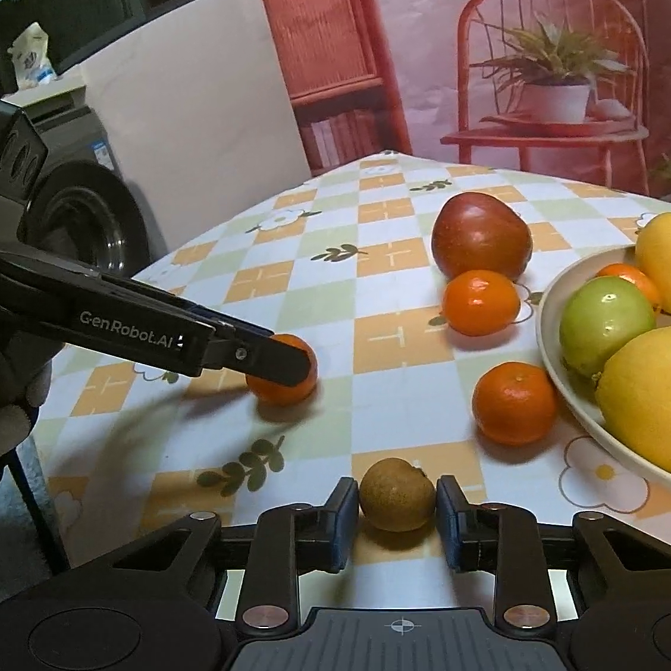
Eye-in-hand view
The range from the camera to the large red apple is 23.8 centimeters.
Comparing the loose mandarin and the small brown kiwi, the smaller distance from the camera belongs to the small brown kiwi.
From the small brown kiwi at (398, 494) to the large red apple at (479, 235) it is 16.4 centimeters.
The loose mandarin is approximately 3.5 centimeters in width.
